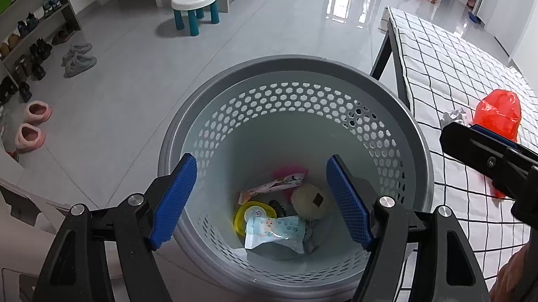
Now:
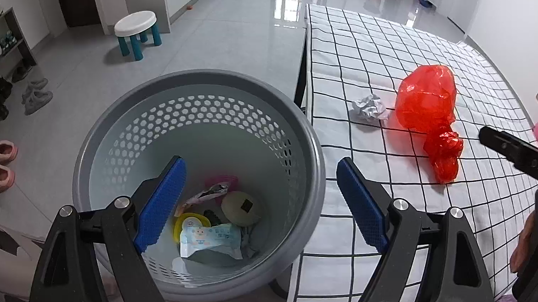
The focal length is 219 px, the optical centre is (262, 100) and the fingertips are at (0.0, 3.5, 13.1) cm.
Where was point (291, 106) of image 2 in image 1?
[402, 106]
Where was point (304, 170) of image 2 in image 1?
[414, 172]
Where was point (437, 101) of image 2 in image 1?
[508, 124]
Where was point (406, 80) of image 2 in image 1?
[484, 100]
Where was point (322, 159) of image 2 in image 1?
[432, 164]
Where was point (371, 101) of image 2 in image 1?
[460, 114]
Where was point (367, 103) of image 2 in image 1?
[457, 116]
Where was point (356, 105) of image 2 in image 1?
[448, 116]
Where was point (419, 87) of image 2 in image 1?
[496, 109]
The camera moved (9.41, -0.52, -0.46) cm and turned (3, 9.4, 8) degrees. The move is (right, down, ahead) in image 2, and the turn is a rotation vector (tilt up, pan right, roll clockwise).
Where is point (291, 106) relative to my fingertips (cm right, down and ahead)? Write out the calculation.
Match in image 1: (402, 106)
Lens distortion: too large to triangulate
Estimated depth ≈ 23.8 cm
Right of the camera = (x − centre x) × depth ÷ focal length = (291 − 262) × 23.8 ÷ 219 = 3.2 cm
Down from the camera = (y − centre y) × depth ÷ focal length = (106 − 100) × 23.8 ÷ 219 = 0.7 cm
Offset = (right, down, depth) − fingertips = (3.2, 0.7, 23.8) − (0.0, 3.5, 13.1) = (3.2, -2.8, 10.7) cm
Would the fingertips close on that exact spot? no
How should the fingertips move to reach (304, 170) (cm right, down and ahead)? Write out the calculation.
Match in image 1: (414, 172)
Lens distortion: too large to triangulate
Estimated depth ≈ 20.2 cm
Right of the camera ≈ 4.1 cm
Down from the camera ≈ 6.7 cm
Offset = (right, down, depth) − fingertips = (4.1, 6.7, 20.2) − (0.0, 3.5, 13.1) = (4.1, 3.2, 7.1) cm
Would the fingertips close on that exact spot? no
